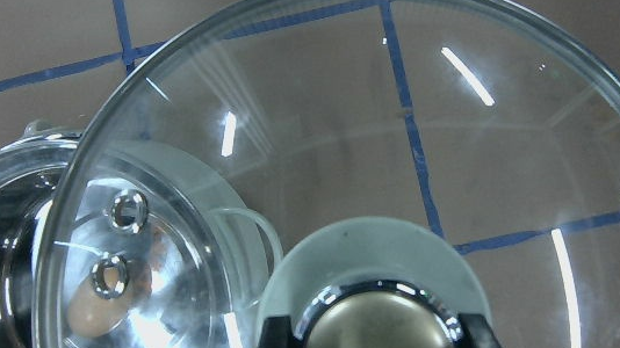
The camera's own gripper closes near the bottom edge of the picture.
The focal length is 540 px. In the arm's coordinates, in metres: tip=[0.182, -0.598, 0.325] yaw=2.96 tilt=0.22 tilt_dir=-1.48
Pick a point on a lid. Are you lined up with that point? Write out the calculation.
Lid: at (419, 101)
Going straight down, the gripper lands at: (373, 345)
Gap right in the image ≈ 0.046 m
Gap up in the image ≈ 0.130 m
Image right, in the arm's axes = (cos(yaw), sin(yaw)) = (cos(2.96), sin(2.96)) = (-0.984, 0.181)
Image up, in the arm's axes = (-sin(yaw), cos(yaw)) = (-0.181, -0.984)
Move = gap right × image right + gap up × image up = 0.046 × (-0.984, 0.181) + 0.130 × (-0.181, -0.984) = (-0.069, -0.120) m
New position = tip + move = (0.182, -0.598) + (-0.069, -0.120) = (0.113, -0.718) m
Length of the move = √((-0.069)² + (-0.120)²) = 0.138 m
Lined up (within 0.02 m)? 0.138 ≥ 0.02, so no
